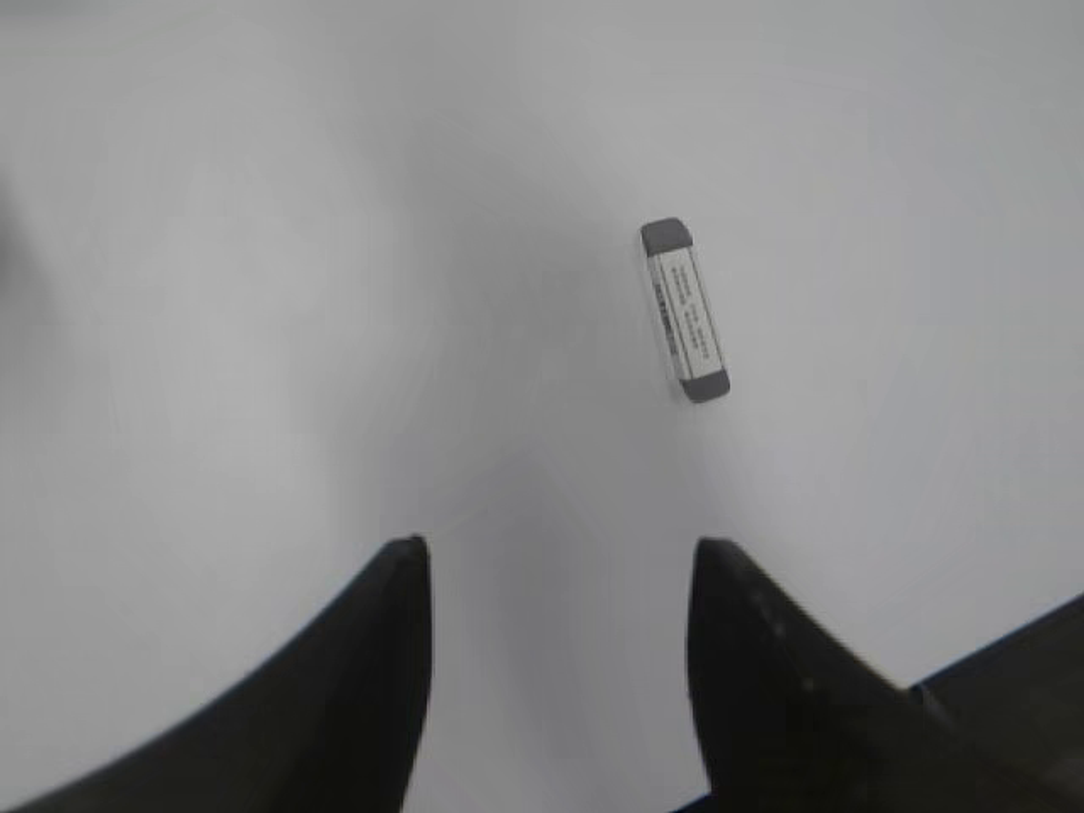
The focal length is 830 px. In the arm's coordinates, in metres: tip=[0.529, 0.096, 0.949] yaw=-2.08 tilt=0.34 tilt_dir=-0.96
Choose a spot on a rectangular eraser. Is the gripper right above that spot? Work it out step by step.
Rectangular eraser: pixel (668, 241)
Going straight down, the gripper lands at: (475, 444)
Gap right in the image ≈ 0.066 m
Gap up in the image ≈ 0.072 m
Image right, in the arm's axes = (cos(yaw), sin(yaw)) = (cos(-2.08), sin(-2.08)) = (-0.487, -0.873)
Image up, in the arm's axes = (-sin(yaw), cos(yaw)) = (0.873, -0.487)
Move = gap right × image right + gap up × image up = 0.066 × (-0.487, -0.873) + 0.072 × (0.873, -0.487) = (0.031, -0.093) m
Target = tip + move = (0.529, 0.096) + (0.031, -0.093) = (0.560, 0.003) m
Length of the move = √(0.031² + (-0.093)²) = 0.098 m
Lined up (within 0.02 m)? 0.098 ≥ 0.02, so no
